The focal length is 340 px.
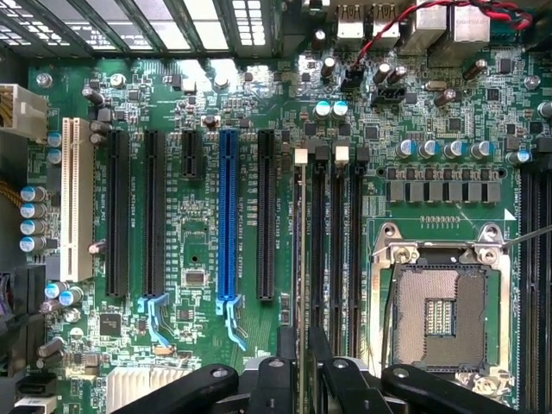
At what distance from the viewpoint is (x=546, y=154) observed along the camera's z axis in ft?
0.553

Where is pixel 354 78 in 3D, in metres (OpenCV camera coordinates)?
(0.041, -0.068, 0.175)

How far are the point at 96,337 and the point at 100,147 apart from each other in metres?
0.107

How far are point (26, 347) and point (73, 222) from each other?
7.0 centimetres

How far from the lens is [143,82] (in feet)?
0.623

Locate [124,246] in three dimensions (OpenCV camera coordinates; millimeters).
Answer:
(-83, 19, 186)

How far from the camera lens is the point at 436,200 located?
0.591 ft

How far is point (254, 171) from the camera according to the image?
0.188 metres

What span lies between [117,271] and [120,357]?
51 millimetres

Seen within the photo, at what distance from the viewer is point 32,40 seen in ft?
0.565

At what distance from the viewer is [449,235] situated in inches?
7.31

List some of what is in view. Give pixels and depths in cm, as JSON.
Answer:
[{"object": "ram", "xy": [299, 260], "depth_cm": 18.5}, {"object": "socket", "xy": [444, 315], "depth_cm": 18.4}]

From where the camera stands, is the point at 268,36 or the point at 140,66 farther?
the point at 140,66

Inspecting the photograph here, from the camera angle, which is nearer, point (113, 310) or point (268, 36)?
point (268, 36)

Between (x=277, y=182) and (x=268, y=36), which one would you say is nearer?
(x=268, y=36)

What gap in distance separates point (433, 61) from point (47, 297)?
24.9 centimetres

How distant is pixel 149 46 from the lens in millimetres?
179

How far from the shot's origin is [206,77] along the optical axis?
0.190 meters
